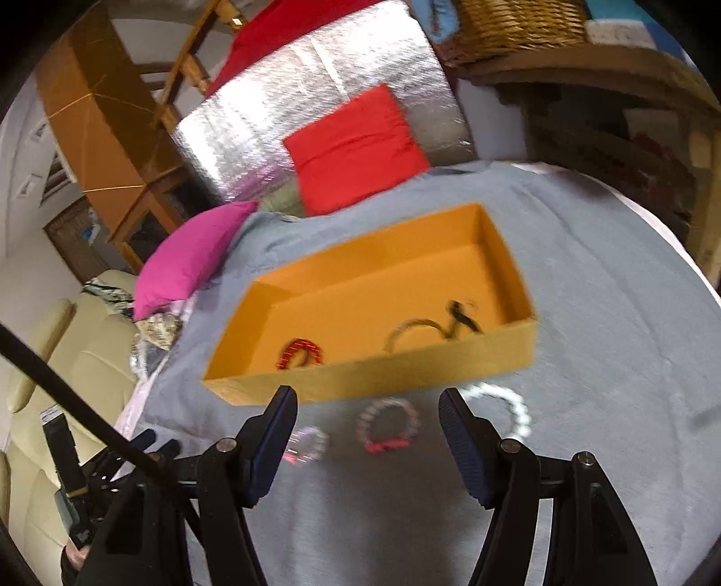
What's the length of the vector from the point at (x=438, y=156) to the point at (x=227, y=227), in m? Straight line: 0.734 m.
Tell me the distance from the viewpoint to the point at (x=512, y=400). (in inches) The depth is 7.4 in.
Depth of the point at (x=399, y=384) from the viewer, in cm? 23.2 cm.
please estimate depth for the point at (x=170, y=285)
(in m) I'd estimate 0.525 m.
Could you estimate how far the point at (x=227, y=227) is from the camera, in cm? It's about 64.2 cm away.
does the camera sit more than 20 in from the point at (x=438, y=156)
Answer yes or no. yes
